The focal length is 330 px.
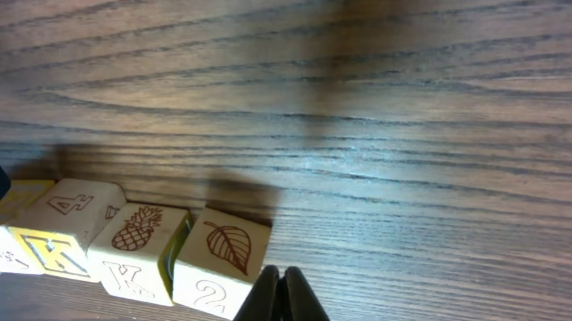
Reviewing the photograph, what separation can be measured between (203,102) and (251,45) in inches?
1.03

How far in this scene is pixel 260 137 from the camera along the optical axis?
0.366 feet

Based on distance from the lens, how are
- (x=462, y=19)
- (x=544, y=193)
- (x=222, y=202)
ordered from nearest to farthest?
1. (x=462, y=19)
2. (x=544, y=193)
3. (x=222, y=202)

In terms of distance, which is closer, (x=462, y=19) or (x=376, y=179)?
(x=462, y=19)

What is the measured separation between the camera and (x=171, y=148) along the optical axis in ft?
0.399

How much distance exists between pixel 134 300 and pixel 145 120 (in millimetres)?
139

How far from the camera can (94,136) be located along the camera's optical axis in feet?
0.411

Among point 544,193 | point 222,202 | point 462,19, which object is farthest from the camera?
point 222,202

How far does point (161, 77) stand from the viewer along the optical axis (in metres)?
0.105

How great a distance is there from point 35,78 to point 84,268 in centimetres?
7.5

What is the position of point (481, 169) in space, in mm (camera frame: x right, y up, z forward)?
(62, -3, 104)

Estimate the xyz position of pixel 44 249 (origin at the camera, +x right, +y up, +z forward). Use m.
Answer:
(-0.095, -0.035, 0.124)

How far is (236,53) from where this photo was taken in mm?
96

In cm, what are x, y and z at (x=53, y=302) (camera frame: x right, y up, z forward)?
(-16.5, -10.1, 22.3)

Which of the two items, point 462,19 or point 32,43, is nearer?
point 462,19

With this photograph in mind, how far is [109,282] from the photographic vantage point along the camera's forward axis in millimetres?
129

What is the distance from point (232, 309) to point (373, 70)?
0.327 ft

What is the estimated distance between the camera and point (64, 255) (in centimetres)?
12.4

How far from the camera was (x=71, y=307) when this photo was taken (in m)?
0.222

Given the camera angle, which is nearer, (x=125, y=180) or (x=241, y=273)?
(x=241, y=273)

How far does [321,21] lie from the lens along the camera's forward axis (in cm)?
8.7

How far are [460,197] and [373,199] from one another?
2.9 cm

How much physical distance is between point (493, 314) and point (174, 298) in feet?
0.454
